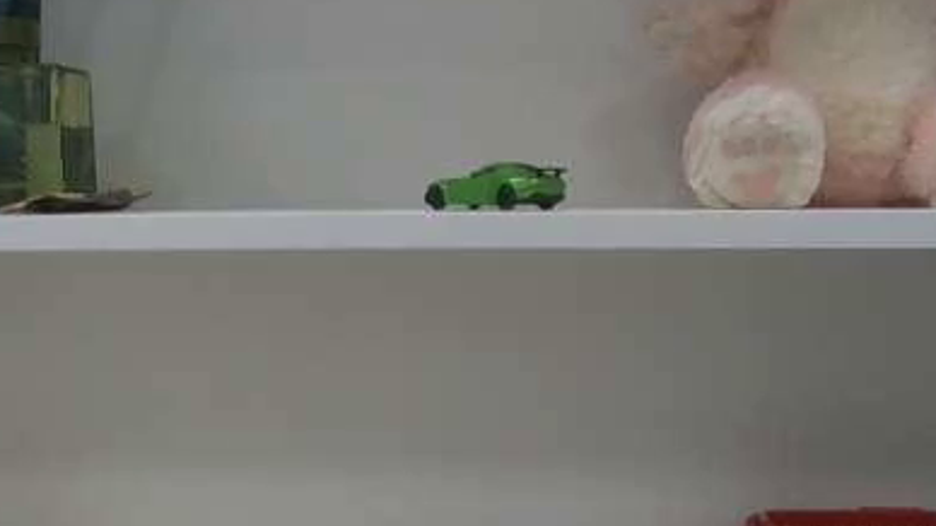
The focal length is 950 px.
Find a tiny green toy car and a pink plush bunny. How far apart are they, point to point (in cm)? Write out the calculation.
Tiny green toy car: at (498, 184), depth ~ 49.7 cm
Pink plush bunny: at (888, 15), depth ~ 52.8 cm
Gap across the image ~ 24.6 cm
Depth gap = 52.8 - 49.7 = 3.1 cm
Distance = sqrt(gap across the image**2 + depth gap**2) = sqrt(24.6**2 + 3.1**2) = 24.8 cm
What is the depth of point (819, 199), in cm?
55.5
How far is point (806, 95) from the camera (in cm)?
48.4
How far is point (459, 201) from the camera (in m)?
0.51
